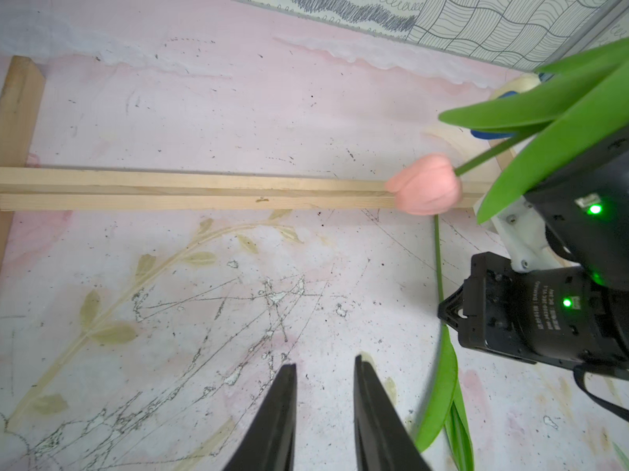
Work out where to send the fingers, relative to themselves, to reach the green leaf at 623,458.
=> right 32.4 cm, then down 25.1 cm, then forward 8.9 cm
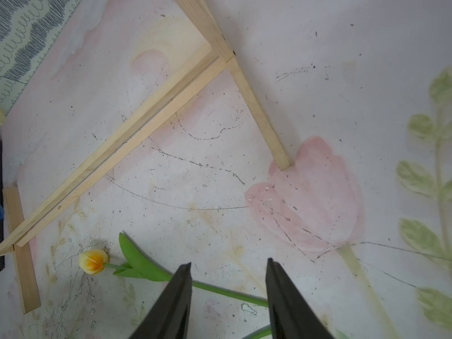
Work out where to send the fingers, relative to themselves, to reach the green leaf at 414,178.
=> right 15.2 cm, then up 1.0 cm, then forward 7.3 cm
